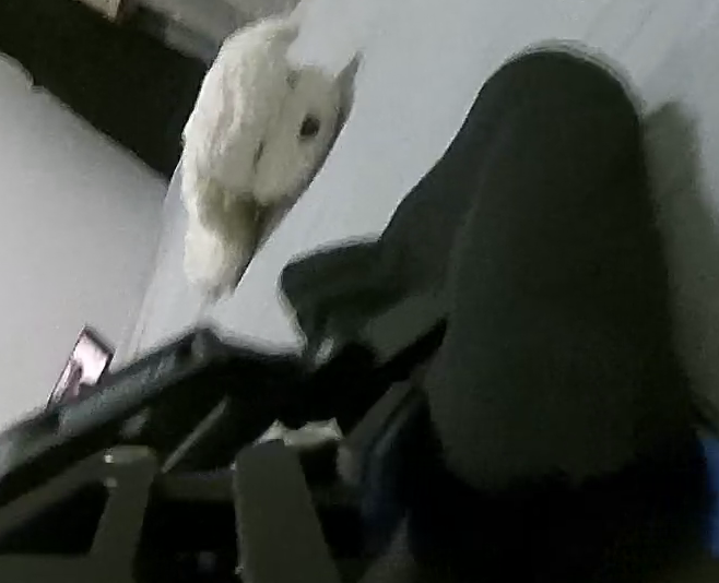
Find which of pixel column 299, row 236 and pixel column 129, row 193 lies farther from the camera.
pixel column 129, row 193
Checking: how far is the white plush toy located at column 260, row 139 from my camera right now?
0.618 metres
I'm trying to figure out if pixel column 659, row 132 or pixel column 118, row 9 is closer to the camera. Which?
pixel column 659, row 132
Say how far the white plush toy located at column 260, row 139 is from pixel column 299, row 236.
0.105 metres
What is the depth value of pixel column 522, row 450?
0.119 metres
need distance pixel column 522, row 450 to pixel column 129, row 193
2.642 metres
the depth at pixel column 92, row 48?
2.578 metres
